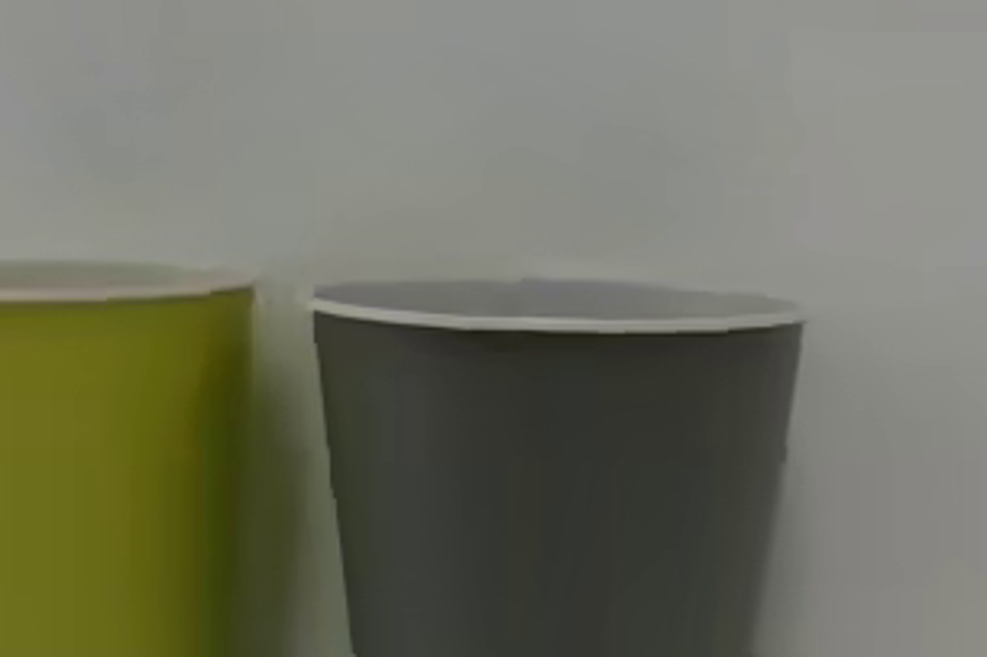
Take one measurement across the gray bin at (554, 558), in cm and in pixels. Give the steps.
True size ≈ 16.2 cm
Edges: (347, 592), (758, 592)
Size in pixels = 758 - 347 = 411 px
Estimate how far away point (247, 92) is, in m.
0.60
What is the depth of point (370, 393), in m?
0.45
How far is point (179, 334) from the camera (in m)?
0.50
